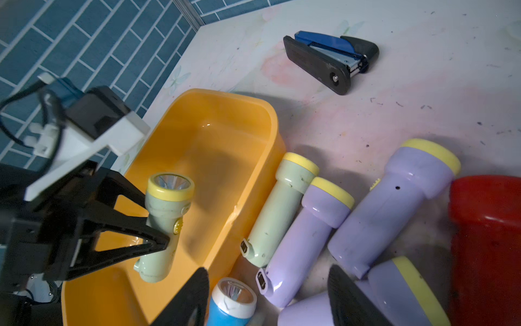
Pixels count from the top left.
L/R offset to the lilac flashlight at (328, 204) from the tips?
A: right by 6.0 cm B: left by 6.0 cm
A
Along the direction of approach, how far does the lilac flashlight at (328, 204) lie ahead of the tips?
A: 2.1 cm B: 5.0 cm C: 3.3 cm D: 7.8 cm
D
